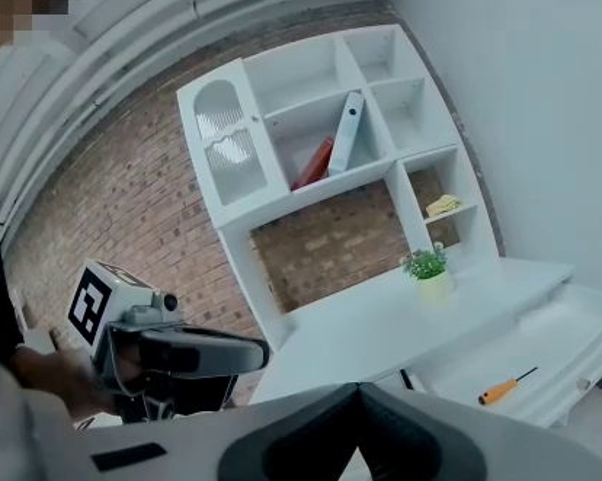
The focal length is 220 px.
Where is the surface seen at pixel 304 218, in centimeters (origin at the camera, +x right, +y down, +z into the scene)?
(1.6, -10.6, 108.8)

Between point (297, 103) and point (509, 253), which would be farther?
point (509, 253)

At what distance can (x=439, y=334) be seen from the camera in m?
0.413

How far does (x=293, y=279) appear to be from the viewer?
1.091 meters

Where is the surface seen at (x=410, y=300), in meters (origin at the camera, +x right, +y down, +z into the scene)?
(0.385, 0.208, 0.692)

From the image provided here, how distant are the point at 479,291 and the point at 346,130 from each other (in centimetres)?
71.3

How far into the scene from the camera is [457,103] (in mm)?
959

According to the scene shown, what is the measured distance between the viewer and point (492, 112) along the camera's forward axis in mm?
734

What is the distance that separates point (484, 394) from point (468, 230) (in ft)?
2.451

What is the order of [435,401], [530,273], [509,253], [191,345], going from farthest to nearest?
[509,253] → [530,273] → [191,345] → [435,401]

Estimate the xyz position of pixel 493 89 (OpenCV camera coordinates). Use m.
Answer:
(0.794, -0.741, 0.669)

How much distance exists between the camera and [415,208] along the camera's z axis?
28.70 inches

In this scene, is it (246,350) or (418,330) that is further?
(418,330)

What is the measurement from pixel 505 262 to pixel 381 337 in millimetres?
575

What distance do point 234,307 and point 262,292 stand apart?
0.968 feet

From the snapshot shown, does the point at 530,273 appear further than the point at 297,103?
No

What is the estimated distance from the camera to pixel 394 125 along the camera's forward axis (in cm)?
96.0

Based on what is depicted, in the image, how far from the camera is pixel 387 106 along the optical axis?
3.085 feet

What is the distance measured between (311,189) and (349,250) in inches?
15.47

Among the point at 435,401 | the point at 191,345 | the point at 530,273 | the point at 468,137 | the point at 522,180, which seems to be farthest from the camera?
the point at 468,137

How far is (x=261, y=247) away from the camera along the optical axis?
1.118 metres

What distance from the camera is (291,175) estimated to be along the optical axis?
3.368 ft

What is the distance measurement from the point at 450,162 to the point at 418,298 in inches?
23.87
